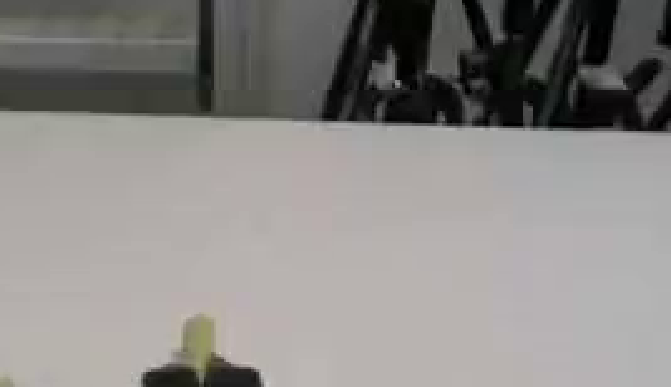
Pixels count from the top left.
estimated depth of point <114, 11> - 118.9 cm
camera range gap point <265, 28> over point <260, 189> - 103.4 cm
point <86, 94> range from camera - 140.7 cm
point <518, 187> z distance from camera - 52.4 cm
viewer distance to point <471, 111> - 118.5 cm
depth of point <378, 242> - 44.8 cm
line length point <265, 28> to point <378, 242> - 114.3 cm
